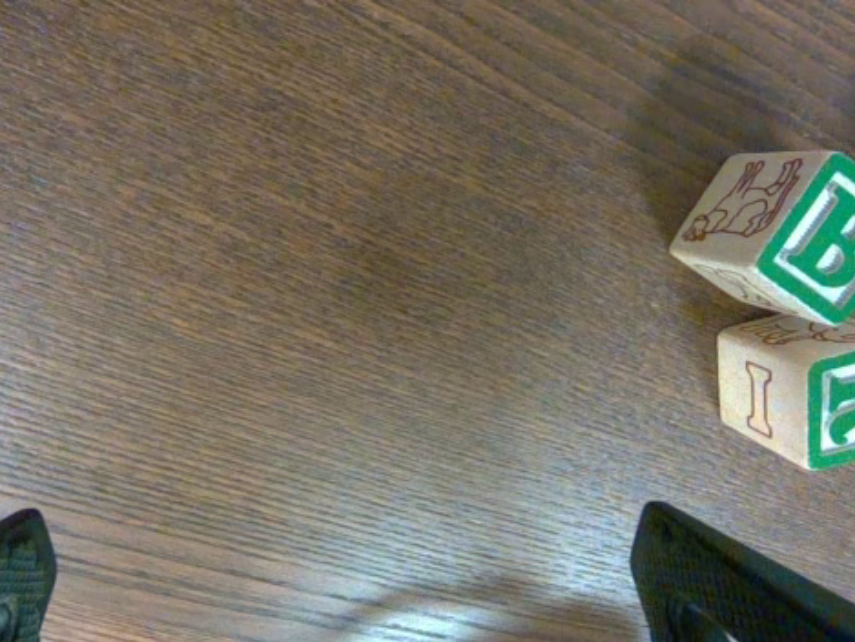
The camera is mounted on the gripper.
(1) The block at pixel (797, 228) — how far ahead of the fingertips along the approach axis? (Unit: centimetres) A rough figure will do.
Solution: 6 cm
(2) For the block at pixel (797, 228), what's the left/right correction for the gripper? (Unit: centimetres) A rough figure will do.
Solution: right: 10 cm
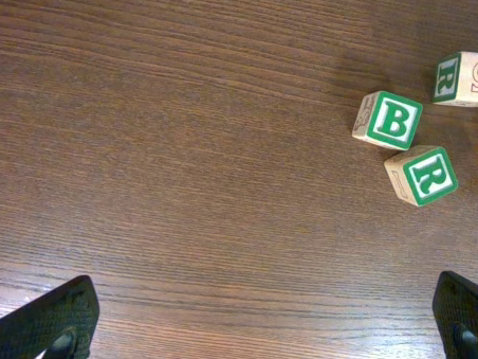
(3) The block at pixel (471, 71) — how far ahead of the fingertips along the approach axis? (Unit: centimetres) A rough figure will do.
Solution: 15 cm
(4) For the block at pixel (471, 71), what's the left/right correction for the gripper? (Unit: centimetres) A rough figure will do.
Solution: right: 13 cm
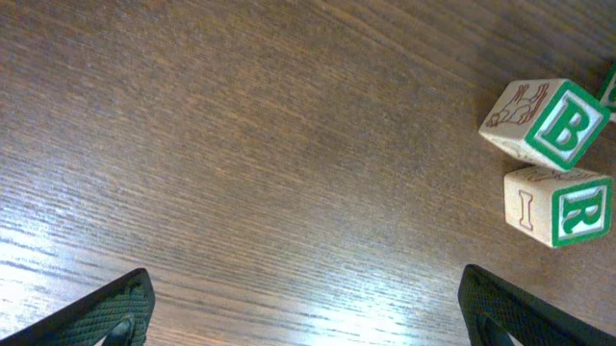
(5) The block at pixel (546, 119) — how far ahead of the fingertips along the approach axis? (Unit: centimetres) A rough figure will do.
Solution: 6 cm
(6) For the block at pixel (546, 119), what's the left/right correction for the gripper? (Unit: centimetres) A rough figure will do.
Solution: right: 10 cm
